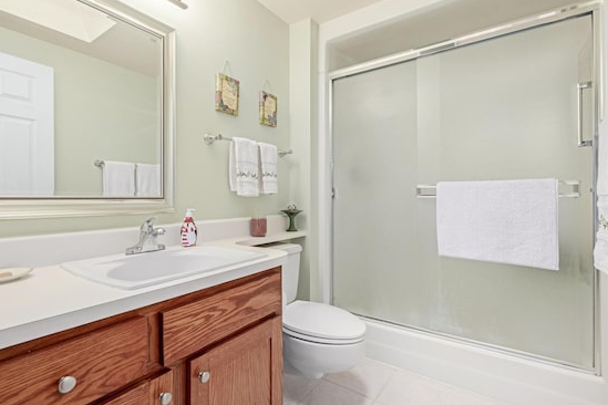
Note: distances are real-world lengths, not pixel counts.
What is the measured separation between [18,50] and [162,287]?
3.01ft

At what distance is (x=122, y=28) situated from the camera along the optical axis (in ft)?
3.84

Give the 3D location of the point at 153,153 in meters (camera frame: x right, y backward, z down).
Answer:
(-0.67, -1.27, -0.22)

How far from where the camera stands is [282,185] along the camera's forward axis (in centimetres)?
200

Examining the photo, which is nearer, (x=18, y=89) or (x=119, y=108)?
(x=18, y=89)

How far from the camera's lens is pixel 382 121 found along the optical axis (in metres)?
1.97

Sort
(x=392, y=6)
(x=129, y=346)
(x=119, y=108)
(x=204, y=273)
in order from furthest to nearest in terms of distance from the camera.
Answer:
(x=392, y=6), (x=119, y=108), (x=204, y=273), (x=129, y=346)

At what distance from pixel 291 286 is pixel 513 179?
1.36 metres

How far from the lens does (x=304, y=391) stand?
158 centimetres

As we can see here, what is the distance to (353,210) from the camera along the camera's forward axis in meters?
2.09

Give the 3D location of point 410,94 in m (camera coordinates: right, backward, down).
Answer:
(0.67, -1.87, -0.69)

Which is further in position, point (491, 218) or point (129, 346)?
point (491, 218)

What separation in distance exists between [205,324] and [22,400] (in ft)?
1.30

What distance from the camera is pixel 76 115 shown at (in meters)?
1.03

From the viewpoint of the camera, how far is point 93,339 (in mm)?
615

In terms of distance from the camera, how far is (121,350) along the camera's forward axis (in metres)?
0.66

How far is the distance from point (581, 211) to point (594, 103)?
508mm

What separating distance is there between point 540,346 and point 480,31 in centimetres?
170

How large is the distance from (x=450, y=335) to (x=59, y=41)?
7.51ft

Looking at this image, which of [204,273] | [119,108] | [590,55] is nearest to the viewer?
[204,273]

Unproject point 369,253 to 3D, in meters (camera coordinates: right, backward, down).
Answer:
(0.45, -2.05, 0.35)

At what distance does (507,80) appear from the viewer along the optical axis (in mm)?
1658

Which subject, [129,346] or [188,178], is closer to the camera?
[129,346]
